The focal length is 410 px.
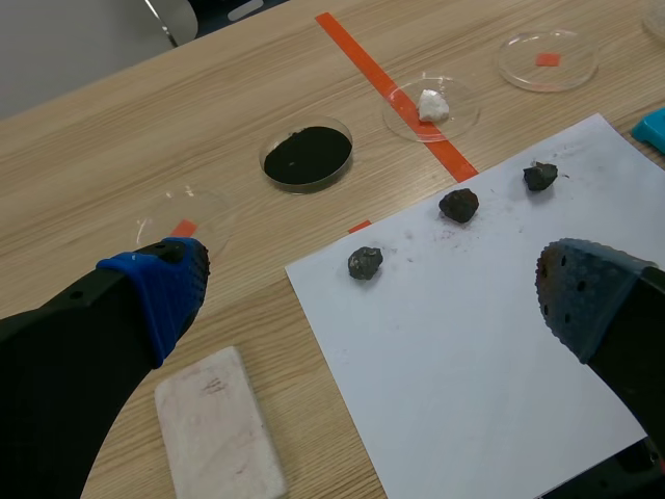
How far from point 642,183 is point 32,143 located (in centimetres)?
62.0

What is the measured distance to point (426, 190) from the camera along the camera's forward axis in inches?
13.56

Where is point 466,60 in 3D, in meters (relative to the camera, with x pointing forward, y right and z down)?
(0.425, 0.136, -0.206)

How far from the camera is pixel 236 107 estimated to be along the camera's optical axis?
44.6 cm

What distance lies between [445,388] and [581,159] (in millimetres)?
223

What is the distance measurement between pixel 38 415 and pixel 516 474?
24.3 centimetres

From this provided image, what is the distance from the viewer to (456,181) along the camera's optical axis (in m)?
0.34

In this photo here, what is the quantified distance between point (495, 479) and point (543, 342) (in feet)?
0.30

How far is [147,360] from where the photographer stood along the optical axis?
91 millimetres

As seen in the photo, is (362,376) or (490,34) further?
(490,34)

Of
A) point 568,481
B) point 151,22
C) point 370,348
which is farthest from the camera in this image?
point 151,22

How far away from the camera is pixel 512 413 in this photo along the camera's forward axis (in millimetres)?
246

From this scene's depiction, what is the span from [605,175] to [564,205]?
4.5cm

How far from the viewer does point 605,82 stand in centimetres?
37.6

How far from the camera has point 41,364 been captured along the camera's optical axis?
64 mm

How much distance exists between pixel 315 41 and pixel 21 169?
367 millimetres

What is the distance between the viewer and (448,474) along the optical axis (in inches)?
9.22

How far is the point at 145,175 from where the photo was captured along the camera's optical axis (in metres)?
0.41

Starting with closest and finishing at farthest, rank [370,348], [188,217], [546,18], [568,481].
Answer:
[568,481], [370,348], [188,217], [546,18]

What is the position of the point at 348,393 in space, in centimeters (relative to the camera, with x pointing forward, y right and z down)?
(26.8, 0.8, 8.9)

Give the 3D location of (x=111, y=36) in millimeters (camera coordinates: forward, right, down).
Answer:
(999, -555, -545)

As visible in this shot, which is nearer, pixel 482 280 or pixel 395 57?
pixel 482 280

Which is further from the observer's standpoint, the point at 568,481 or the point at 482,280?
the point at 482,280
